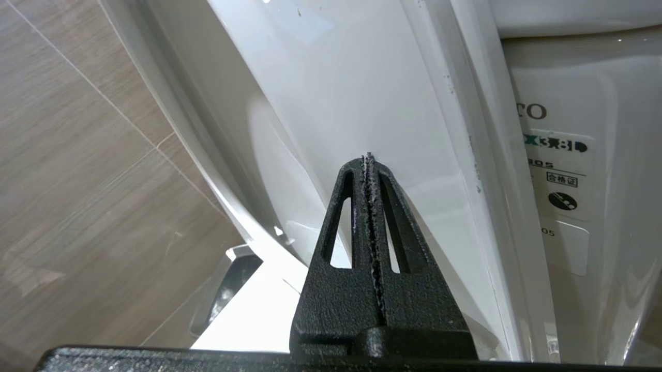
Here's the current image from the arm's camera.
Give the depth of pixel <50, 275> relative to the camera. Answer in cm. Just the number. 61.6
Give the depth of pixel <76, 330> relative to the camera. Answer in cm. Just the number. 67.0
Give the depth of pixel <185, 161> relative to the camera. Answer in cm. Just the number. 70.8
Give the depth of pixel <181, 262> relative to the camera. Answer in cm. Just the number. 76.6
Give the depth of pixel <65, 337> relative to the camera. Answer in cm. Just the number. 66.3
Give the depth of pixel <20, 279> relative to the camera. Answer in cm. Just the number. 59.2
